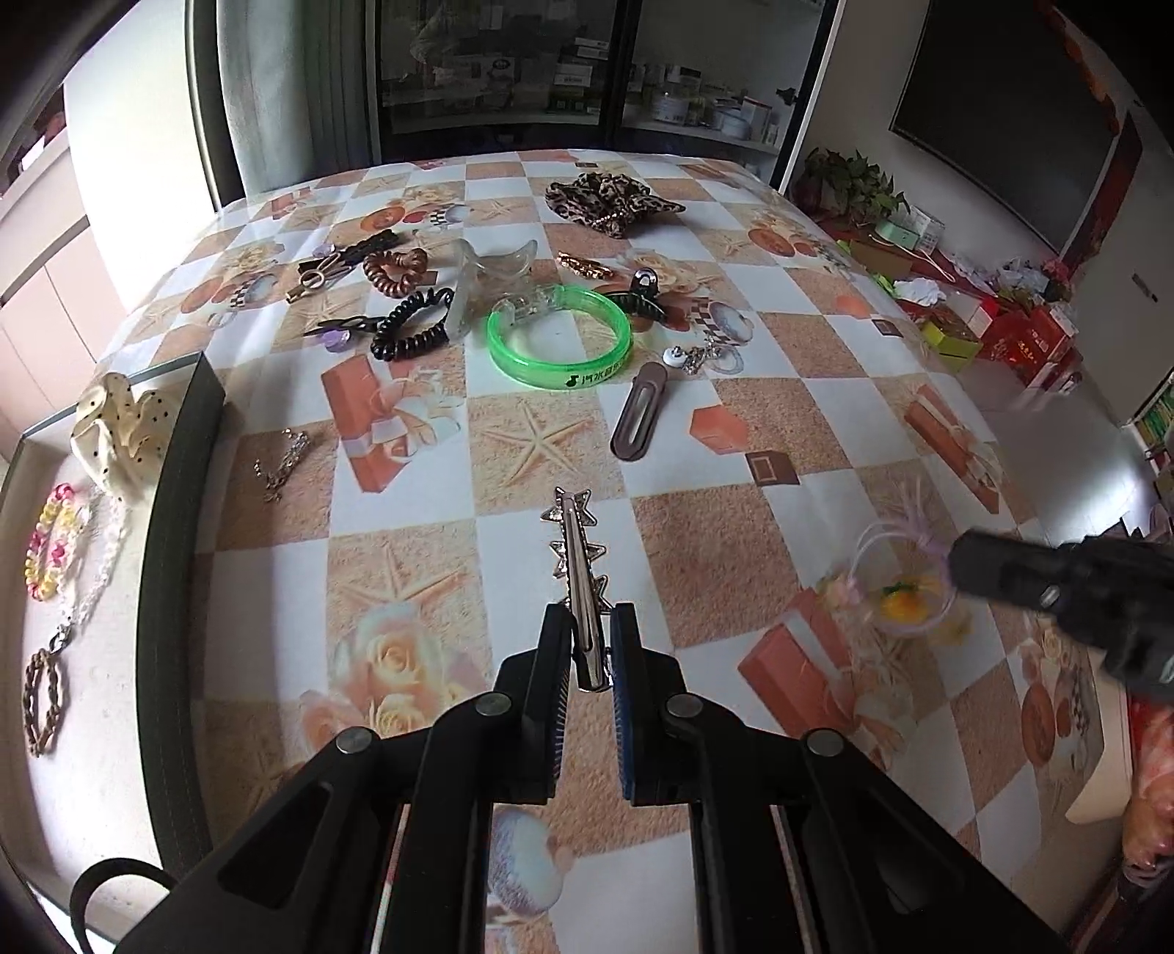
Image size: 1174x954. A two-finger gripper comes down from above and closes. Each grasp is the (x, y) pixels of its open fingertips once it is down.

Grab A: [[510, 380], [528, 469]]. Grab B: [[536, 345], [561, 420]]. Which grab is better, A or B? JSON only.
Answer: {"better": "B", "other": "finger_hits_object"}

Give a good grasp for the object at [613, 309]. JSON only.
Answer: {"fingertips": [[430, 332], [553, 282]]}

